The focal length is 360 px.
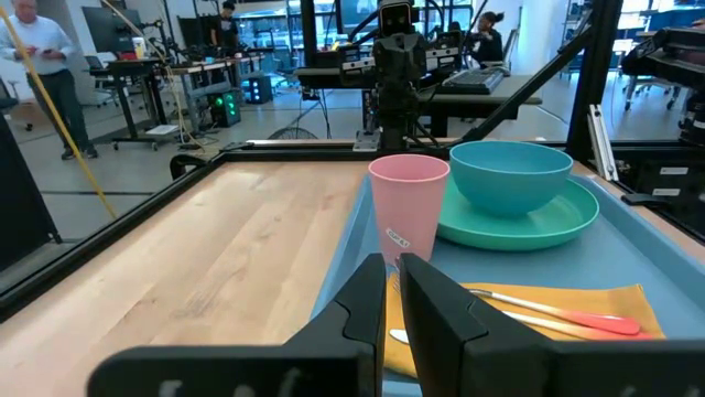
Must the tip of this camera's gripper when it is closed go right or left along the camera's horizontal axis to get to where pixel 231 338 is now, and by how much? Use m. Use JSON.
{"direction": "left", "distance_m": 0.121}

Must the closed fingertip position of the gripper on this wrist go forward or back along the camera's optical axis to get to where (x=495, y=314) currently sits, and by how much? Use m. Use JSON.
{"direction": "back", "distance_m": 0.043}

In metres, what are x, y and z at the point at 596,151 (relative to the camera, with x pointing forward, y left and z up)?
(0.647, -0.441, 0.095)

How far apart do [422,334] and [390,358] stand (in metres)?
0.220

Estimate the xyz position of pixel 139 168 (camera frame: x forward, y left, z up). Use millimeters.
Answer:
(3713, 2267, 368)

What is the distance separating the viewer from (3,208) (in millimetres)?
2084

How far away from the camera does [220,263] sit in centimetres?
42.8

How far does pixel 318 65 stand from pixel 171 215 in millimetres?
881

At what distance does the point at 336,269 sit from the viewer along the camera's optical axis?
14.36 inches

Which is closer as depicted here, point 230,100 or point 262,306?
point 262,306

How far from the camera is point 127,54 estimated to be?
161.28 inches

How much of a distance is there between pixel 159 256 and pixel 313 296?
21.9 cm

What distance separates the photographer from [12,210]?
213.6cm

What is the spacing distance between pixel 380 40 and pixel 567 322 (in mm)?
430

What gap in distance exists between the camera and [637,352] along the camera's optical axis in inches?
1.37

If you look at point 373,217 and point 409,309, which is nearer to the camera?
point 409,309

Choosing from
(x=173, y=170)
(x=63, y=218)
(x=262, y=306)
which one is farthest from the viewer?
(x=63, y=218)

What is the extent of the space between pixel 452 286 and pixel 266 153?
75.4cm

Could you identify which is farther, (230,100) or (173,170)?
(230,100)

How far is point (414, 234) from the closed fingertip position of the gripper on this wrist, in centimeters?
26.2

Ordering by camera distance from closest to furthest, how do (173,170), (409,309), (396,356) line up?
(409,309) < (396,356) < (173,170)

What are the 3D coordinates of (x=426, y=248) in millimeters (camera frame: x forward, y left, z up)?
(383, -76, -49)

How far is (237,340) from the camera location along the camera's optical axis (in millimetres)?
315

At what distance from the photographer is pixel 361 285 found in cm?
8.2

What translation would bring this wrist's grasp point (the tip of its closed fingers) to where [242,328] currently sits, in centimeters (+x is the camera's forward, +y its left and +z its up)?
(21.9, 11.4, -9.6)

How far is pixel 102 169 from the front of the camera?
12.169 feet

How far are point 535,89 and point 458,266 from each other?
1.549 ft
